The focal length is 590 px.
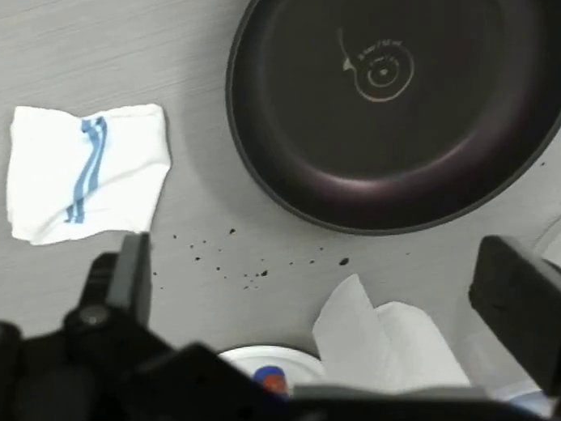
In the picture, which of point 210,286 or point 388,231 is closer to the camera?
point 388,231

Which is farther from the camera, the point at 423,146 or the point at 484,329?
the point at 484,329

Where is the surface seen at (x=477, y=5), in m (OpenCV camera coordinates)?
(0.173, -0.184, 0.554)

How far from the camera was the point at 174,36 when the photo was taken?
21.29 inches

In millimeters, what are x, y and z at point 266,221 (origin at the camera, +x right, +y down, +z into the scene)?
(-16, 12, 653)

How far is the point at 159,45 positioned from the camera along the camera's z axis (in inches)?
21.42

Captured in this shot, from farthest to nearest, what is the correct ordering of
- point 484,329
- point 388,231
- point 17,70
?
1. point 484,329
2. point 388,231
3. point 17,70

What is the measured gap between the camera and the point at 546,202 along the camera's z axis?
2.236 feet

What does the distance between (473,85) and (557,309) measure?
19.26 inches

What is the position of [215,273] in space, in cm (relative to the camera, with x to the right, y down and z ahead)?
(-7.5, 7.2, 67.9)

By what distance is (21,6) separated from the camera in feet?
1.668

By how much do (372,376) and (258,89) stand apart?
0.935 feet

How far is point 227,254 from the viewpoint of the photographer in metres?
0.668

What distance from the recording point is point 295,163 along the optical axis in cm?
60.8

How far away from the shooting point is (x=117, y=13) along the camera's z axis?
52.3 centimetres

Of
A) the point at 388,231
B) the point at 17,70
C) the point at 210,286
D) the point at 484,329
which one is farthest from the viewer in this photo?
the point at 484,329

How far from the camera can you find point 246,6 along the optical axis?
0.494m

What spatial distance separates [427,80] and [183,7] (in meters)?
0.242

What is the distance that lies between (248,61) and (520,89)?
25.0cm

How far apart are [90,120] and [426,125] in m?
0.332

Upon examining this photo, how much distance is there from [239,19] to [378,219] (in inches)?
9.41

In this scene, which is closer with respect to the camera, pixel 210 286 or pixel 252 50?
pixel 252 50

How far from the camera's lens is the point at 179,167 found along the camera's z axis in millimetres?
609
